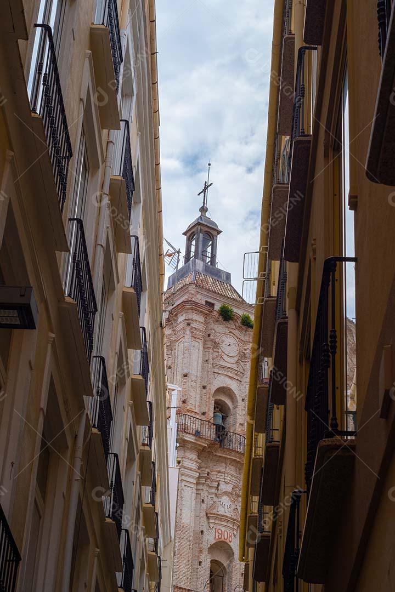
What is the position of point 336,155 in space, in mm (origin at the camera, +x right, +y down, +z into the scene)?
(1135, -1148, 7879)

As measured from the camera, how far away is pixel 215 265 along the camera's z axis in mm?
73500

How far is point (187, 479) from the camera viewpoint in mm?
53219

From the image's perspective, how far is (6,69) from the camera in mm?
6523

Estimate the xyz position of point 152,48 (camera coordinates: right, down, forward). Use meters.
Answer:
(-0.76, -4.23, 16.50)

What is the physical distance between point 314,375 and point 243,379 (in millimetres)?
54205

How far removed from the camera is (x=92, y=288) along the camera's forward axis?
10.6m

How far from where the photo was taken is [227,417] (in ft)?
200

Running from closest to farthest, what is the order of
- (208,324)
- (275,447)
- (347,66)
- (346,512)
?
(346,512)
(347,66)
(275,447)
(208,324)

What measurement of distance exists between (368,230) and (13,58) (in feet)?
9.15

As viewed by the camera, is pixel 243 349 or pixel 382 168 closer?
pixel 382 168

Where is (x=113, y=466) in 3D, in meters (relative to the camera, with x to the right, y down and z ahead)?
(-1.16, 2.36, 13.38)

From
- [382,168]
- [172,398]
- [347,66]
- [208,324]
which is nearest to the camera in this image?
[382,168]

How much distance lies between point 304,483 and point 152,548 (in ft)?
52.3

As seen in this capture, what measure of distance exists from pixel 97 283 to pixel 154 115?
22.2 ft

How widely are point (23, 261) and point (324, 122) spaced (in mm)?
2853

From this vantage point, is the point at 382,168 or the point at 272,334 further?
the point at 272,334

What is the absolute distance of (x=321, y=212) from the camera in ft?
26.9

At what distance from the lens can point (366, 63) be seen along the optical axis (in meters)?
5.51

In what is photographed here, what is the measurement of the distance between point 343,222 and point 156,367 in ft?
52.4

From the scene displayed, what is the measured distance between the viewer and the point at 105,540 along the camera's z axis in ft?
40.8

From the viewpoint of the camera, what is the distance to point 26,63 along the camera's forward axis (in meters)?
7.24

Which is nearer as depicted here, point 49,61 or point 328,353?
point 328,353
